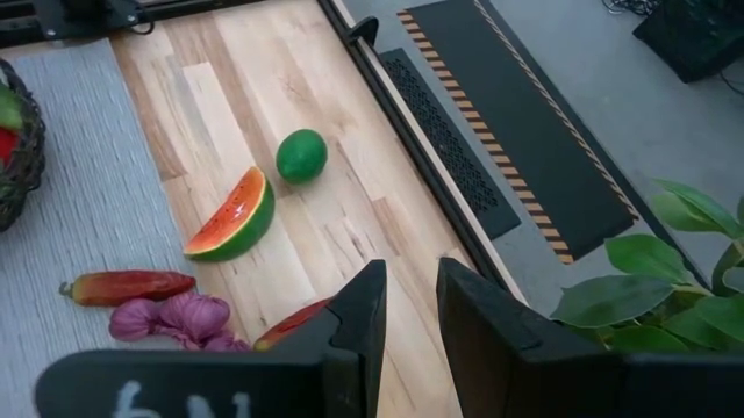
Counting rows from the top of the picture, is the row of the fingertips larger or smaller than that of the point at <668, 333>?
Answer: smaller
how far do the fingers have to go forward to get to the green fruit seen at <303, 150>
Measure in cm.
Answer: 41.4
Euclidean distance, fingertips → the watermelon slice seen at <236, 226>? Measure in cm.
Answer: 40.7
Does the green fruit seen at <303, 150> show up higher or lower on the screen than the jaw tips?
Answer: higher
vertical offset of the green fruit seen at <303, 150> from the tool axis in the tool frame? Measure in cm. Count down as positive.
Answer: 4.7
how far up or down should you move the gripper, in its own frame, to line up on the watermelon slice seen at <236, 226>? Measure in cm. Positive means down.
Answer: 12.8
